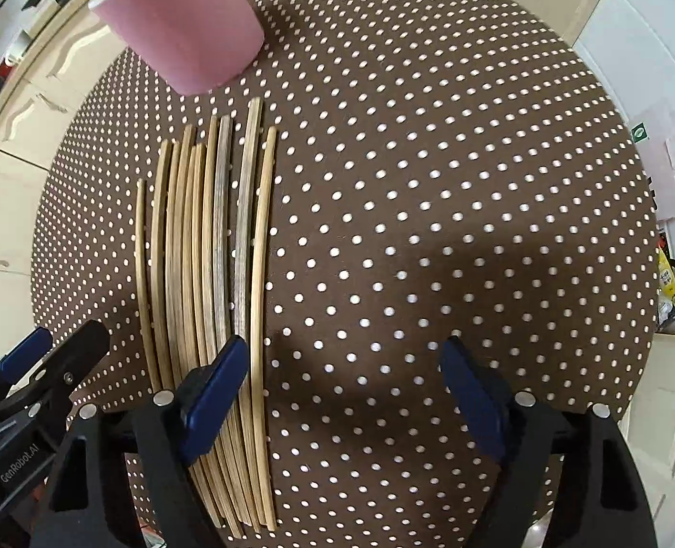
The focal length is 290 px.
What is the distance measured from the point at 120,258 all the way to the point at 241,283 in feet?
0.321

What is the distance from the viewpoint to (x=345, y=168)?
0.130 metres

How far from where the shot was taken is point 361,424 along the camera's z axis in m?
0.121

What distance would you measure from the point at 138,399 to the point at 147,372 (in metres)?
0.024

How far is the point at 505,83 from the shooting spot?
119 millimetres

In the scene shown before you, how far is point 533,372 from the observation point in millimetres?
109

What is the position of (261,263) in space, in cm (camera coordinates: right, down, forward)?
(-3.4, -0.5, 13.0)

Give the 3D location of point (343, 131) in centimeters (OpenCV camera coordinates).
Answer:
(0.3, -6.9, 13.2)

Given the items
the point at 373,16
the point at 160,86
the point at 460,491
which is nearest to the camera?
the point at 460,491

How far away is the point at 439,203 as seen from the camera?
12.2 cm

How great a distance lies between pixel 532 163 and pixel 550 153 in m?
0.016

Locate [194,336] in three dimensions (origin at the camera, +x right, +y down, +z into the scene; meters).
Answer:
(-0.072, 0.032, 0.133)

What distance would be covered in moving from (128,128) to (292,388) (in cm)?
21.7

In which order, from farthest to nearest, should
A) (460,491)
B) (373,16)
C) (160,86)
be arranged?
(160,86) > (373,16) > (460,491)

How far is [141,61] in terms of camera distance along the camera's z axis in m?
0.172

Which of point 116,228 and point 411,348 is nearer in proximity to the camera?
point 411,348

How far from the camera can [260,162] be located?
138mm

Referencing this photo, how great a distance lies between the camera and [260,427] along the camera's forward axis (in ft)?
0.406

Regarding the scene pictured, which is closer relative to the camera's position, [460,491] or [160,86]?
[460,491]

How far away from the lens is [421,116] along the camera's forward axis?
0.126 meters

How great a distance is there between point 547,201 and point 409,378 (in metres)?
0.107

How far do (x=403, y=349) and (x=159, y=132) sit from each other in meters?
0.197
